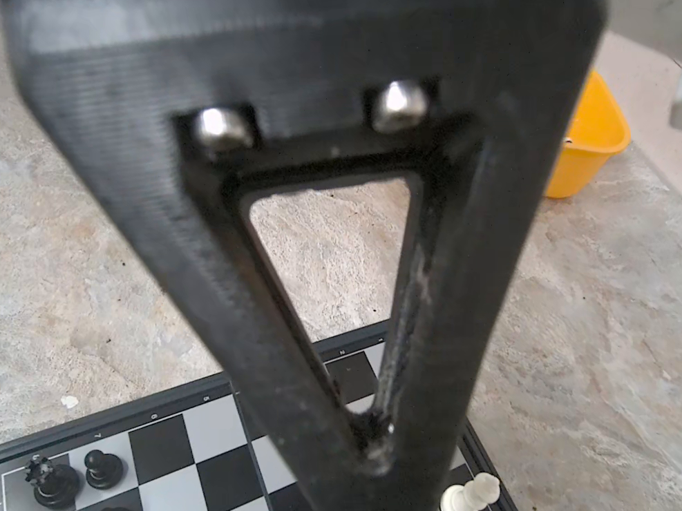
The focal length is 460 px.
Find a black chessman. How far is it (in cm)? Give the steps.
Location: (53, 478)
Opposite edges: (26, 474), (77, 493)
Span in the image = √((77 − 26)² + (493 − 474)²) = 54 px
Real span ≈ 2.6 cm
Distance = focal length × real span / span in the image = 460 × 2.6 / 54 = 22.1 cm
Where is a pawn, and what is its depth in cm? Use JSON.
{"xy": [468, 498], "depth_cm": 25.0}
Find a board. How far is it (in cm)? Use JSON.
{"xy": [210, 487], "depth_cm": 23.6}
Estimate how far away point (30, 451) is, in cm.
22.7
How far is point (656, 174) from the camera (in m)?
0.542
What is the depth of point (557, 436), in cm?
31.5
